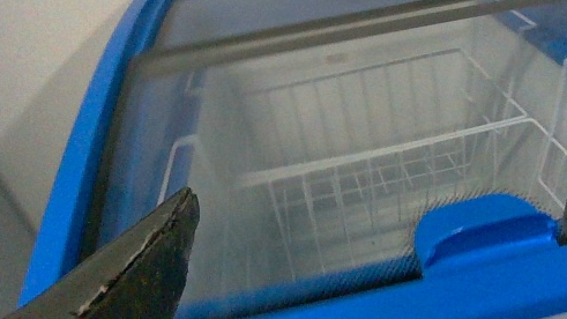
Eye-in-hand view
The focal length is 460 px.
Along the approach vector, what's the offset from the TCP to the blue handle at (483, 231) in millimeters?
106 mm.
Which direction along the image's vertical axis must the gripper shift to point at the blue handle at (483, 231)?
Down.
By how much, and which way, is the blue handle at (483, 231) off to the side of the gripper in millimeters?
Right 69 mm.
